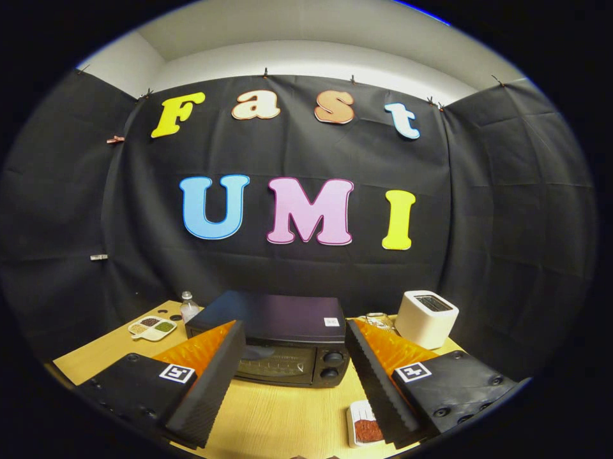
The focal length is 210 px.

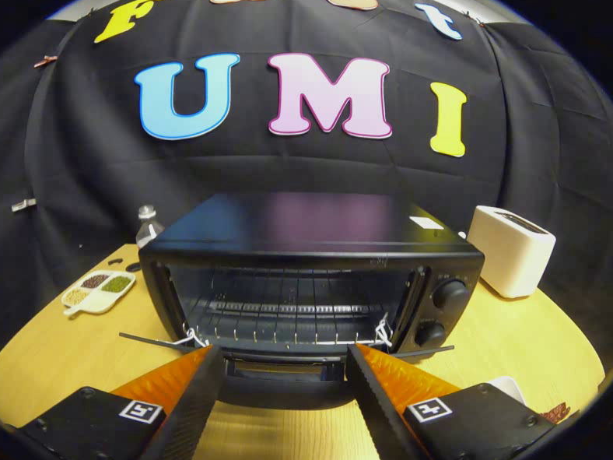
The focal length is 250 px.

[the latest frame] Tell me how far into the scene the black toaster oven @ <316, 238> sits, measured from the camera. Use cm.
About 21.7 cm

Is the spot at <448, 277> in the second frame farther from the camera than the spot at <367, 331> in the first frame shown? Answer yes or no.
Yes

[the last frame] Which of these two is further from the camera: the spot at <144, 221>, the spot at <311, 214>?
The spot at <144, 221>

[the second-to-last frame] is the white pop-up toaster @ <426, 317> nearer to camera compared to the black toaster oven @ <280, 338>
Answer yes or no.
No

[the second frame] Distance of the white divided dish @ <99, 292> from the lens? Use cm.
About 36.3 cm

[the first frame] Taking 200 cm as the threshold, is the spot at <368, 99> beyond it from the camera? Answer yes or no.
No

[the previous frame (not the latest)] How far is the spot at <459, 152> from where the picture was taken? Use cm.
About 88.0 cm

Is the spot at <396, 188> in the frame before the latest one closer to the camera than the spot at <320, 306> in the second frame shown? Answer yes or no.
No

